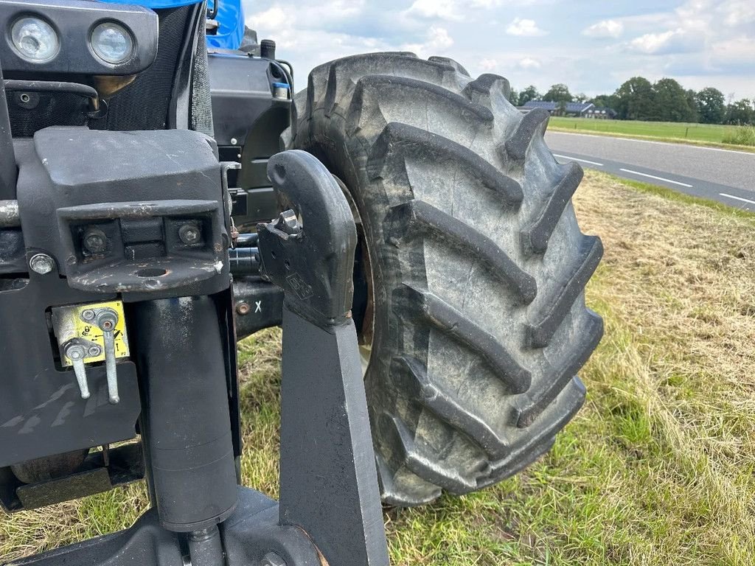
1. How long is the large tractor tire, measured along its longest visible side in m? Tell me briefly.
About 1.25 m.
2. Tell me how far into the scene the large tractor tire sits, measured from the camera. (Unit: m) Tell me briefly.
The camera is 2.48 m from the large tractor tire.
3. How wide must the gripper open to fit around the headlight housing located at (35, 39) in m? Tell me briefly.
0.11 m or so.
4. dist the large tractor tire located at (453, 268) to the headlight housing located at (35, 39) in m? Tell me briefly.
About 1.19 m apart.
